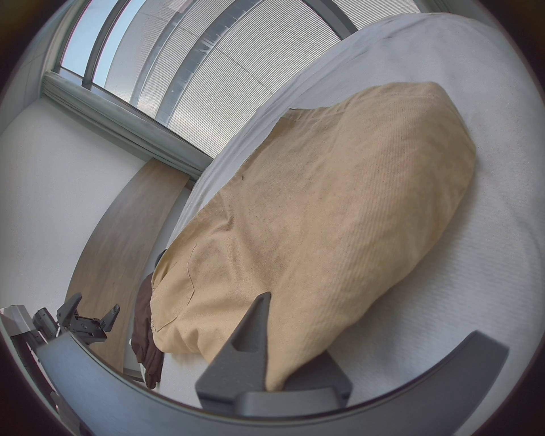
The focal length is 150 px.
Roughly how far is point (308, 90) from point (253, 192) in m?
0.273

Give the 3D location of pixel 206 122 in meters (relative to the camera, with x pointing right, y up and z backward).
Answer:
(-0.503, 0.729, -0.948)

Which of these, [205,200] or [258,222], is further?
[205,200]

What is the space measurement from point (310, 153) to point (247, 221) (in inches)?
3.44

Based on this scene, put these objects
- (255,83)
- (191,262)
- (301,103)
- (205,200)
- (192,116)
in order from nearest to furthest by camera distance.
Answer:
1. (191,262)
2. (301,103)
3. (205,200)
4. (255,83)
5. (192,116)

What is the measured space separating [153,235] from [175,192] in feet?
1.323

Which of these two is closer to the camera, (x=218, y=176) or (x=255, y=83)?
(x=218, y=176)

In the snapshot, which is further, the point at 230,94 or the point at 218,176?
the point at 230,94

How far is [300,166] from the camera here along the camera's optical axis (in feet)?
0.423

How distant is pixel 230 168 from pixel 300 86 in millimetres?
322

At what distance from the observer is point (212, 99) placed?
829 mm

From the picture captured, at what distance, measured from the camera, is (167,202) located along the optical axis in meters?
0.952

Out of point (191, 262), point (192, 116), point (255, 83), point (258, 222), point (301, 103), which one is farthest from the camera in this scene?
point (192, 116)

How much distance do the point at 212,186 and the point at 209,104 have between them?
0.870 meters

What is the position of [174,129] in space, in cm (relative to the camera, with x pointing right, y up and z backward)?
(-78.7, 71.8, -94.4)

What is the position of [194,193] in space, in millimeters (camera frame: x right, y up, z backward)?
(-511, 159, -888)

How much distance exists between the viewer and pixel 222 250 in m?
0.139

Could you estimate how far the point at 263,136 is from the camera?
0.290m

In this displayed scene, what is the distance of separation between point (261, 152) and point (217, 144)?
3.643ft

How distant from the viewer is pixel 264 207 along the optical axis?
0.448 feet

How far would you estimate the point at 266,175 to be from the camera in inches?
6.26

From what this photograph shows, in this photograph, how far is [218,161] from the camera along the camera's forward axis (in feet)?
2.326

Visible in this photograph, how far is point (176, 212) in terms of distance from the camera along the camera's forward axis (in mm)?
988
